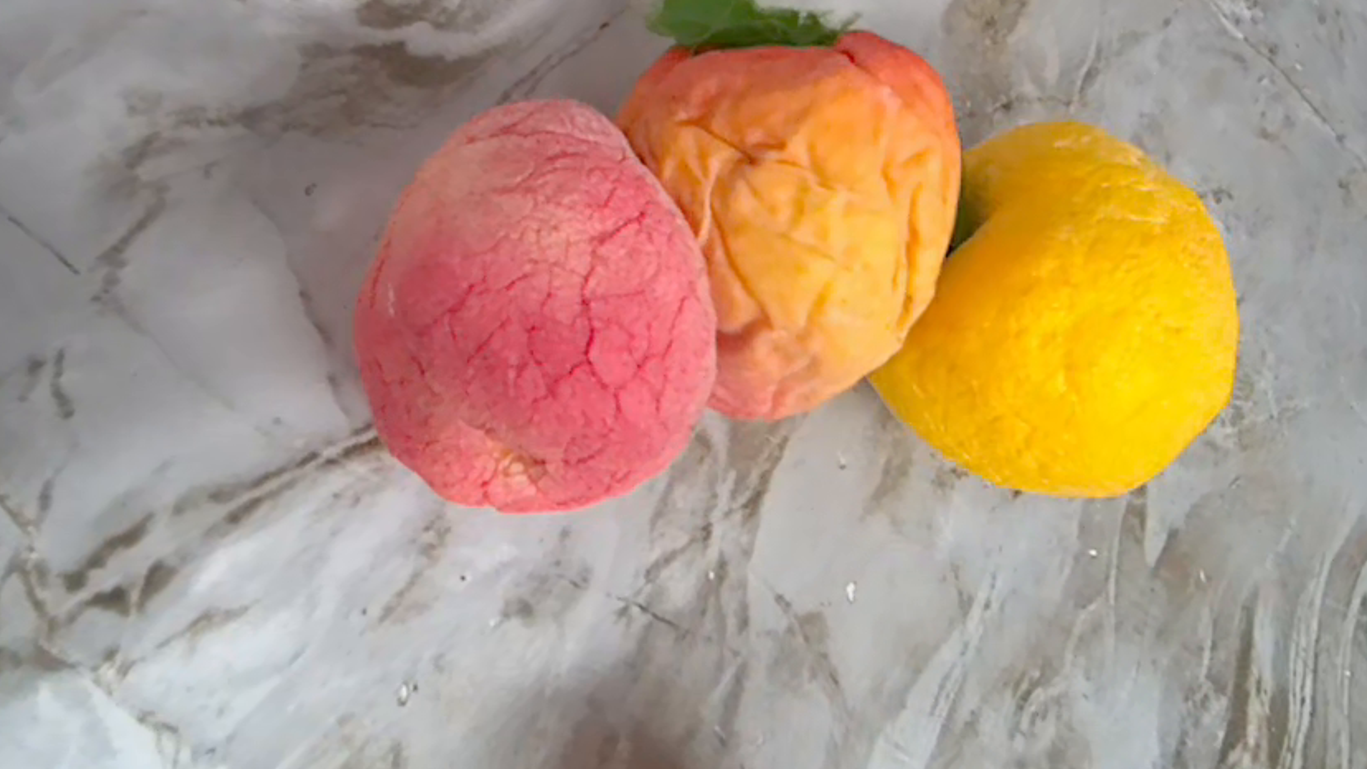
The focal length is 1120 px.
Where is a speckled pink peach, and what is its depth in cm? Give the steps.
Pixel: (534, 317)
Edge pixels: (467, 124), (593, 502)
Size in pixels = sqrt((593 - 467)^2 + (502 - 124)^2) = 398 px
Actual size ≈ 5.9 cm
Distance = focal length * actual size / size in pixels = 1120 * 5.9 / 398 = 16.6 cm
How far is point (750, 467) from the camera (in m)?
0.242
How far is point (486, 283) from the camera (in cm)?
16.3
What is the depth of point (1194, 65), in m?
0.327
